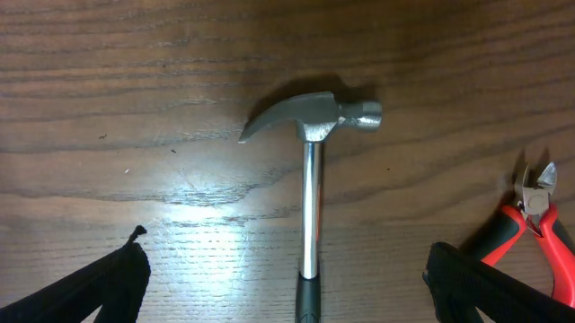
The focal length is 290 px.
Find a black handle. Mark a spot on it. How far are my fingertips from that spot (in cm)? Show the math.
Where the fingertips would meet: pixel (284, 267), depth ≈ 9.5 cm
Black handle: pixel (308, 297), depth ≈ 17.0 cm
Forward = object depth − fingertip depth = 17.0 − 9.5 = 7.5 cm
Right of the fingertips ≈ 1.4 cm
Down from the fingertips ≈ 4.5 cm
Distance = √(forward² + right² + down²) = √(7.5² + 1.4² + 4.5²) = 8.9 cm
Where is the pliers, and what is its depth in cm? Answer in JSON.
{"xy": [530, 213], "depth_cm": 15.2}
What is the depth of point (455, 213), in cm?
16.4
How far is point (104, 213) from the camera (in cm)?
16.5
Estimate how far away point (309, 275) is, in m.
0.167
